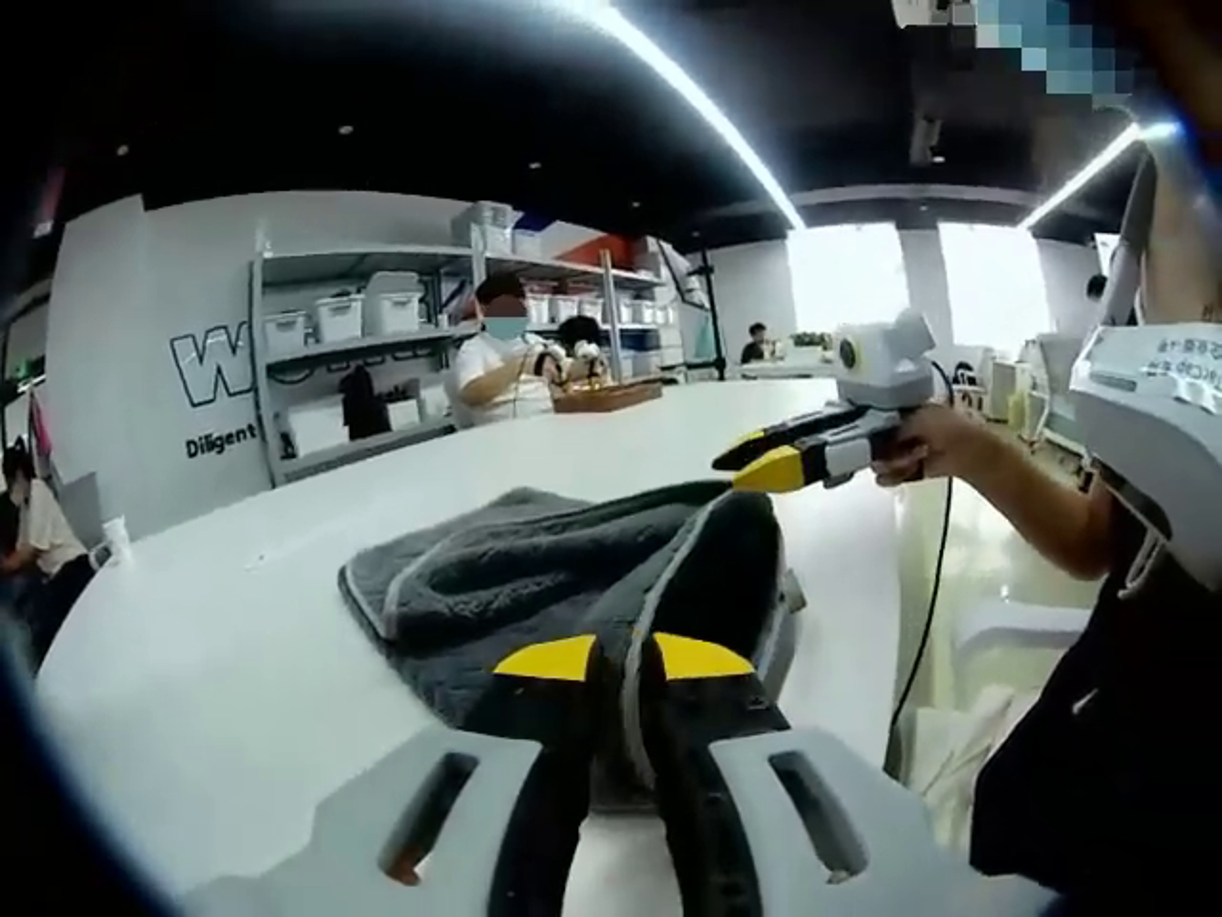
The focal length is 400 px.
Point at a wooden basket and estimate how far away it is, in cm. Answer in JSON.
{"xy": [617, 396], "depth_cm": 128.3}
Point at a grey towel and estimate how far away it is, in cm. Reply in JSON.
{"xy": [531, 568], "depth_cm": 25.3}
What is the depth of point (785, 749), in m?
0.054
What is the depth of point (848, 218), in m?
4.316
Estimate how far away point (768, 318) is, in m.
5.486
